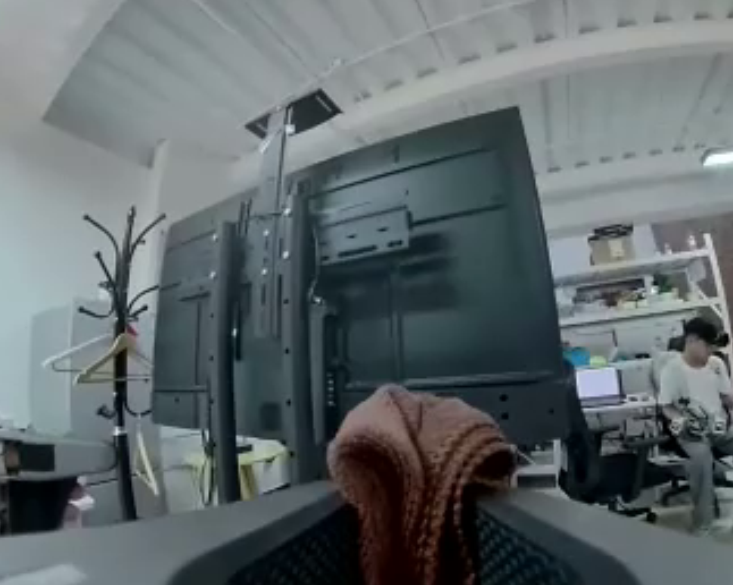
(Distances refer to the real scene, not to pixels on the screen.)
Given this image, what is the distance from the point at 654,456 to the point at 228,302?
92.31 inches

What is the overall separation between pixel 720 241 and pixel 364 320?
388.5 cm

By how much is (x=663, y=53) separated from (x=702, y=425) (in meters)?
2.068

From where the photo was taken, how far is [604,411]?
6.319 ft

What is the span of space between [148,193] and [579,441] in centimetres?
318.8

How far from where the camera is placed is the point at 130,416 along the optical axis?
1026 millimetres

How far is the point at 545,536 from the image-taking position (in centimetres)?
6.1

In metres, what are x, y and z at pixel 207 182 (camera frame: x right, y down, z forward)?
(-1.283, -0.885, 2.642)

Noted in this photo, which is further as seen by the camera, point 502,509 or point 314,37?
point 314,37

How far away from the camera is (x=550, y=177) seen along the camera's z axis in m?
2.755

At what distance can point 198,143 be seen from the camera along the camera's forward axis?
2505 millimetres

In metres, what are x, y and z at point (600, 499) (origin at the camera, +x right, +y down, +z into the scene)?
(1.181, 1.072, 1.329)

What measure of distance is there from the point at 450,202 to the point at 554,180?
2.710 metres

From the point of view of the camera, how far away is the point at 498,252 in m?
0.583

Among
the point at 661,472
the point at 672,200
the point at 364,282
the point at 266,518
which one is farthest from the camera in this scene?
the point at 672,200

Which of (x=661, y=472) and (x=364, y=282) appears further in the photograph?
(x=661, y=472)

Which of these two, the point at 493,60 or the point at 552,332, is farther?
the point at 493,60

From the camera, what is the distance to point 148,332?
119.5cm

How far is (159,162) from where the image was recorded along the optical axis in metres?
2.370

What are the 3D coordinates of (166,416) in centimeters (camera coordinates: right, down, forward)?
(-61.1, 36.0, 94.2)

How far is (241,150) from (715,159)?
3.590 meters

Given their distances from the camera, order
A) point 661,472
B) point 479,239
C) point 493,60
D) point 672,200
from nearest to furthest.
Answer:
point 479,239 → point 661,472 → point 493,60 → point 672,200

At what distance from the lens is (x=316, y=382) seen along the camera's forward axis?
26.10 inches
